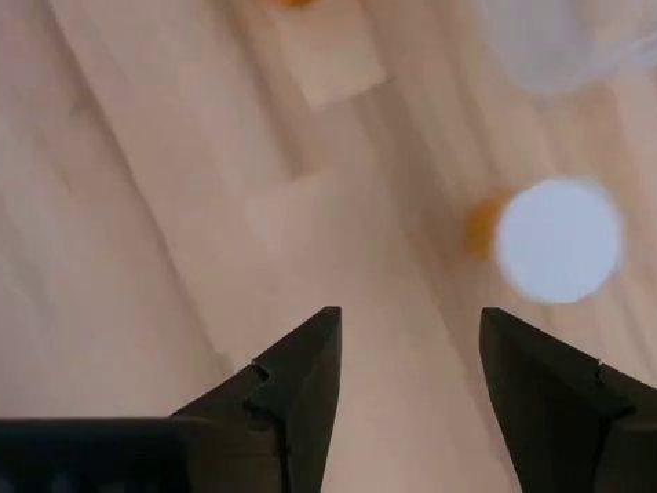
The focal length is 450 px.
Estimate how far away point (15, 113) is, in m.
0.22
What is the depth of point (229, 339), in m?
0.23
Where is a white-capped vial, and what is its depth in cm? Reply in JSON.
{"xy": [559, 238], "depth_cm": 15.9}
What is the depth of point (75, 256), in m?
0.22
